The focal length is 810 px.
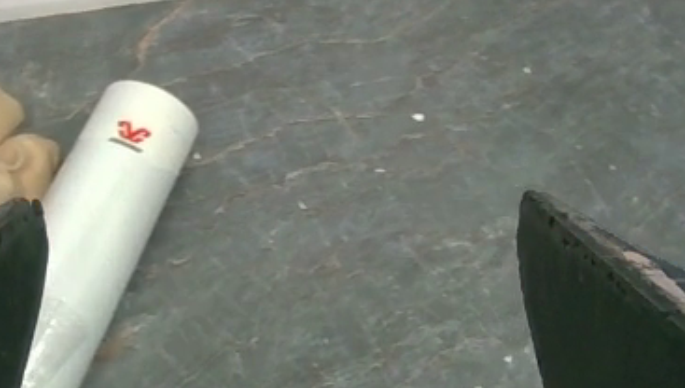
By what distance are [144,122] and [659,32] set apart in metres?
0.41

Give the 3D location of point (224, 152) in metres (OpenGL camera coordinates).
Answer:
(-0.080, 0.029, -0.543)

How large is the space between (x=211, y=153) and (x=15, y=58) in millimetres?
169

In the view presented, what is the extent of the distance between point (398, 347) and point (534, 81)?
0.24 metres

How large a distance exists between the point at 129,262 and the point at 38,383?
8.8cm

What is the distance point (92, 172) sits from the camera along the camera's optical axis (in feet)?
1.48

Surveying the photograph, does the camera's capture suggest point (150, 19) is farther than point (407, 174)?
Yes

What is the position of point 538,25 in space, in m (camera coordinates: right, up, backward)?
(0.153, 0.133, -0.634)

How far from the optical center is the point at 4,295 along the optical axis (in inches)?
4.84

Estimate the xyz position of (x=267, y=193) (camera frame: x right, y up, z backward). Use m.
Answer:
(-0.050, 0.001, -0.528)

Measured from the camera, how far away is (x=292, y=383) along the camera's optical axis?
1.525ft

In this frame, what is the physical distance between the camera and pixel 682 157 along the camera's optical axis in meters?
0.58

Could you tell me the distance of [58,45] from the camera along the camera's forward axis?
57.8 centimetres

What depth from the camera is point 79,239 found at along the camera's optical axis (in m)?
0.43

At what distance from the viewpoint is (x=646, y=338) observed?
0.10m

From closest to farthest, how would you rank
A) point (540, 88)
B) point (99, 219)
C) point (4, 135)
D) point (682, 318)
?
point (682, 318), point (99, 219), point (4, 135), point (540, 88)

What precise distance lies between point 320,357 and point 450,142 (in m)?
0.18

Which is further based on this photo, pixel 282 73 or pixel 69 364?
pixel 282 73

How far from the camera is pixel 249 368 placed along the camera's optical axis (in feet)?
1.53

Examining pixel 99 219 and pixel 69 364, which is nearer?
pixel 69 364

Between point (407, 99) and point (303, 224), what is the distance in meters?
0.13

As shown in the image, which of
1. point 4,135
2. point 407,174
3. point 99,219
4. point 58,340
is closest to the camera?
point 58,340

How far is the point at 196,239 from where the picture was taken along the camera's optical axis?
505 mm
